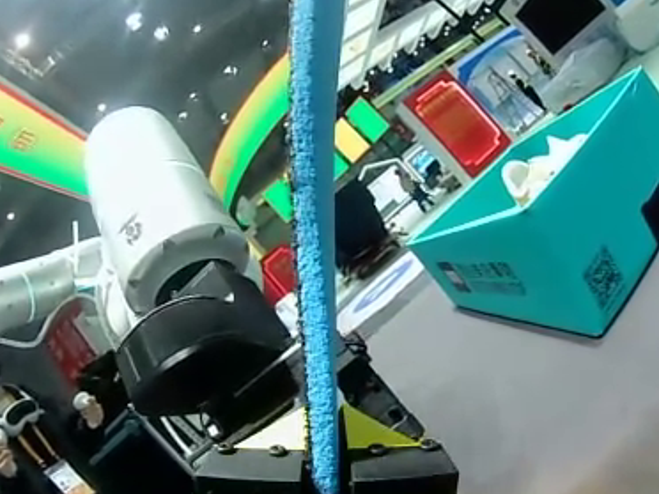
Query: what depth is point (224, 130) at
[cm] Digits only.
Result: 737.6
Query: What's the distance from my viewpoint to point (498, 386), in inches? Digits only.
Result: 13.2
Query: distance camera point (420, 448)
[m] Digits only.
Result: 0.081
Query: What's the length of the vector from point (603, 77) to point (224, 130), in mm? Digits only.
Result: 7093
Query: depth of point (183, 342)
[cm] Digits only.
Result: 14.4
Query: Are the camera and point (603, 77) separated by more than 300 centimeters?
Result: yes
